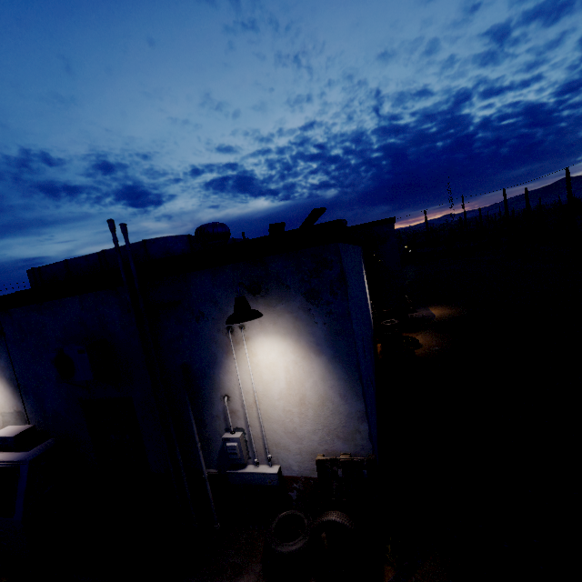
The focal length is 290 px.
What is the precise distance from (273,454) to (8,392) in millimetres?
5358

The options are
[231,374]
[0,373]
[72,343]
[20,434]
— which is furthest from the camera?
[0,373]

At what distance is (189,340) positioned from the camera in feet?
14.3

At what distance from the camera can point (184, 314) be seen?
431cm

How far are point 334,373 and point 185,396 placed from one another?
2.27 m

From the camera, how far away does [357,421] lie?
385 cm

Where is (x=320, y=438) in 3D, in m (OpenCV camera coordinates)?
(0.41, 2.04, 4.02)

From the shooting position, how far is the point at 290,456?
13.7 ft

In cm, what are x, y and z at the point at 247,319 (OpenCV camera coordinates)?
(-49, 33, 330)

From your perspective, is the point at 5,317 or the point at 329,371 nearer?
the point at 329,371

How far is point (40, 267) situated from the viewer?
6.27 m

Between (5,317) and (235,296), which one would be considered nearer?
(235,296)

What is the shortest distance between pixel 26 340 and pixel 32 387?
0.91 meters

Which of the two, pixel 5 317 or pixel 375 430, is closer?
pixel 375 430

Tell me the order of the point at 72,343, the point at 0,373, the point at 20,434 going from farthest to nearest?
1. the point at 0,373
2. the point at 20,434
3. the point at 72,343

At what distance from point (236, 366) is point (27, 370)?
14.0 feet

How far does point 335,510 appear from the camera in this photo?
3.76 meters

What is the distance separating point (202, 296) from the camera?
419cm

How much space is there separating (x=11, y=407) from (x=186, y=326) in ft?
14.6

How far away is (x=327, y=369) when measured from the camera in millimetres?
3852

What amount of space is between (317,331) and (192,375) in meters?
2.09

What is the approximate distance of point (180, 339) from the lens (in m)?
4.39

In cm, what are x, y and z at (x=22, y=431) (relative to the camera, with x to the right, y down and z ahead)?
(-484, 253, 525)
